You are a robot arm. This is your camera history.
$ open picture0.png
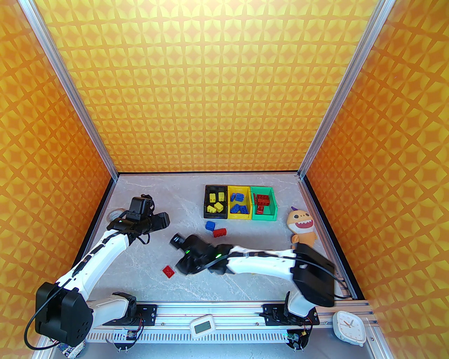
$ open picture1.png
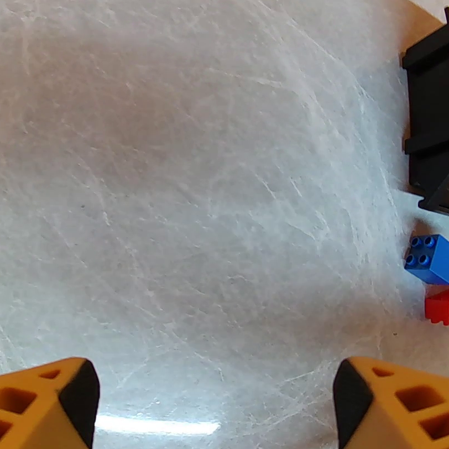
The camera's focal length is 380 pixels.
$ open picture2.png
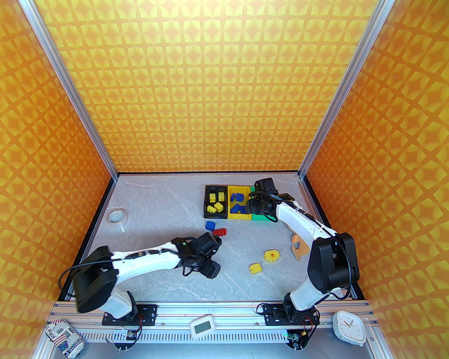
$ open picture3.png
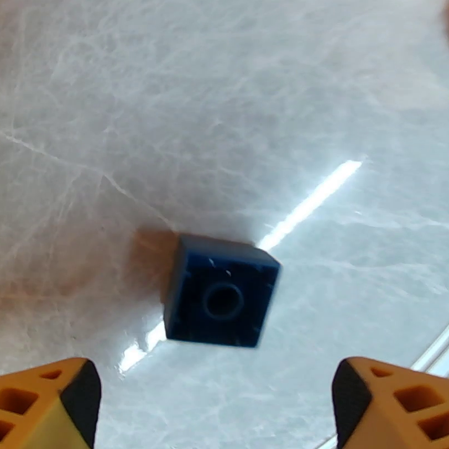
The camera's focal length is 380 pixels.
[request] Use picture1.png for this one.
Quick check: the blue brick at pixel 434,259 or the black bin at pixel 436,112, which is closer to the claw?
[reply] the blue brick
